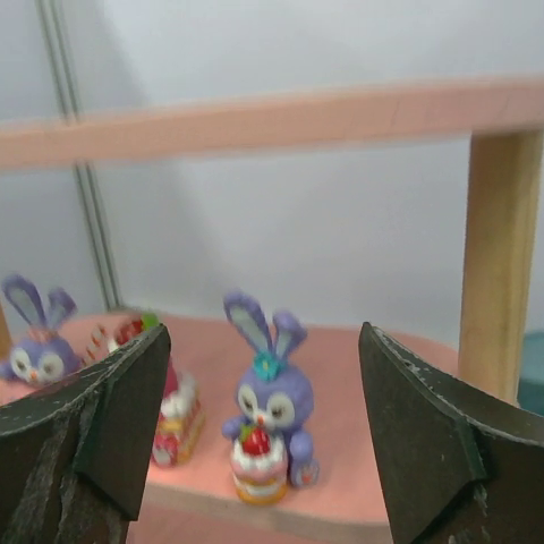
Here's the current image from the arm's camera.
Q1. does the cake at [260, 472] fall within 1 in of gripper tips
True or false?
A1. False.

